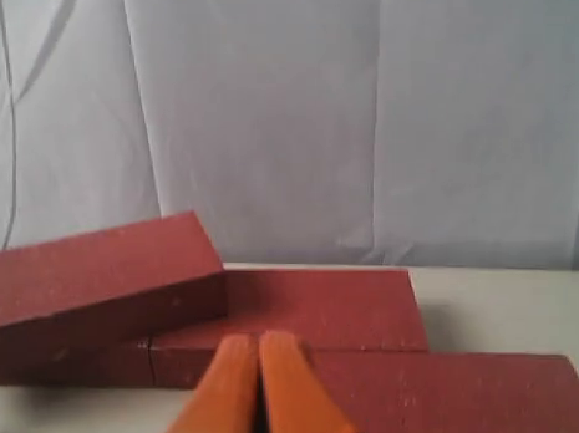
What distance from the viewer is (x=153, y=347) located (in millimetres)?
530

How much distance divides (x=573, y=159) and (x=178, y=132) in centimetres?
41.8

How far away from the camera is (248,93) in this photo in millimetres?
649

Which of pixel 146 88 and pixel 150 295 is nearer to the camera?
pixel 150 295

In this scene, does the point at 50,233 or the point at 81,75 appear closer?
the point at 81,75

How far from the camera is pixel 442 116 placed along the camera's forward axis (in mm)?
640

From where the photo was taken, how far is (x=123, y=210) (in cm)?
73.6

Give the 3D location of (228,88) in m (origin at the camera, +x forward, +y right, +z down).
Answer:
(0.648, -0.065, -0.135)

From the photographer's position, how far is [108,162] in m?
0.71

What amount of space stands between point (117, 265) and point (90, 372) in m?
0.10

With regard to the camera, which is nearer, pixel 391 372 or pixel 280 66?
pixel 391 372

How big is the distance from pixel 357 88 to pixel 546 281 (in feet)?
0.96

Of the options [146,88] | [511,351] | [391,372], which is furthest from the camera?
[146,88]

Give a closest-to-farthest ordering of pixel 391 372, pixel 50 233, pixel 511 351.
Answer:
1. pixel 391 372
2. pixel 511 351
3. pixel 50 233

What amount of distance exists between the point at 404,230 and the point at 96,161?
0.36 m

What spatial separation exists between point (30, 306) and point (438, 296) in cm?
40.8

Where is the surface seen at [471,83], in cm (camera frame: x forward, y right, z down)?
(62.2, 18.0, -13.2)

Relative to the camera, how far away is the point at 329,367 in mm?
506

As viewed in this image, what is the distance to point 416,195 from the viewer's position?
689 mm

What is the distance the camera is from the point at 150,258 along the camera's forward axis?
566 mm

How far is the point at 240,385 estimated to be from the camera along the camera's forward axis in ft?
0.31

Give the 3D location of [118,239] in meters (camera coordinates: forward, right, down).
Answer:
(0.599, -0.168, 0.023)

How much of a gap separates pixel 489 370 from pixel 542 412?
0.165 feet
